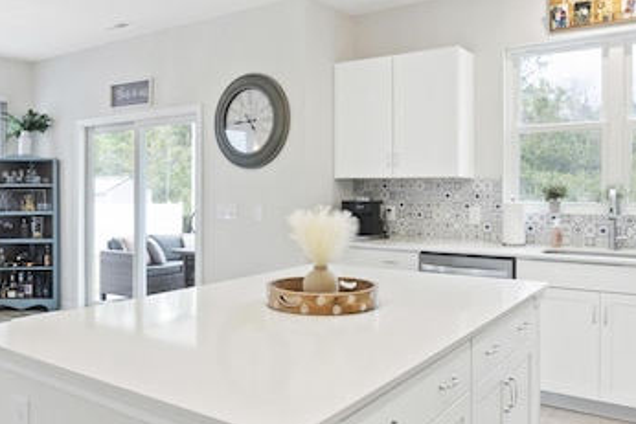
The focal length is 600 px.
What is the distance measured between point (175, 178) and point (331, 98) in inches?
63.9

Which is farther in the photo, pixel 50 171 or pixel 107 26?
pixel 50 171

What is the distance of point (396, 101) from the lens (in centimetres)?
433

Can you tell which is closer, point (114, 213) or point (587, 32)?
point (587, 32)

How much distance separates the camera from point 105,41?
5566mm

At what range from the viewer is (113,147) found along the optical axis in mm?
5756

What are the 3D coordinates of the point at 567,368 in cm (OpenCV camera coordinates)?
(141, 89, 358)

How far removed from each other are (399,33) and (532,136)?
1.27 m

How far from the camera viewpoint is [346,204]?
4.51 m

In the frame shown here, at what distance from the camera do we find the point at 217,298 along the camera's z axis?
2.14 metres

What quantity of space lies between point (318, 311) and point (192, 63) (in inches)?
144

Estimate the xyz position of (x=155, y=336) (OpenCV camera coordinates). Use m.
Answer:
(-0.44, 0.34, 1.60)

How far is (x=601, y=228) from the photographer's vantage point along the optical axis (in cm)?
399

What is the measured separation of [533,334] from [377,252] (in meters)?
1.79

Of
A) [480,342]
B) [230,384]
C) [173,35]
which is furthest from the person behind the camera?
[173,35]

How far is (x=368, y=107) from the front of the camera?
4.45 metres

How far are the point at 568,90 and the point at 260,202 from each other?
7.59 feet

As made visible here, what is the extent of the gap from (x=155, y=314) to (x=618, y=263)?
2.61 metres

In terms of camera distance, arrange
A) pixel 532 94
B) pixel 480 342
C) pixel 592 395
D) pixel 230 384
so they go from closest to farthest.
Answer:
pixel 230 384
pixel 480 342
pixel 592 395
pixel 532 94

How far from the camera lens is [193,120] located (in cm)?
501

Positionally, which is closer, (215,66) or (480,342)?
(480,342)

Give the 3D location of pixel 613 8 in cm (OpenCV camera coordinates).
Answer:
(185, -129, 384)

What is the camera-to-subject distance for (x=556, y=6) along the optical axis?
4032 mm
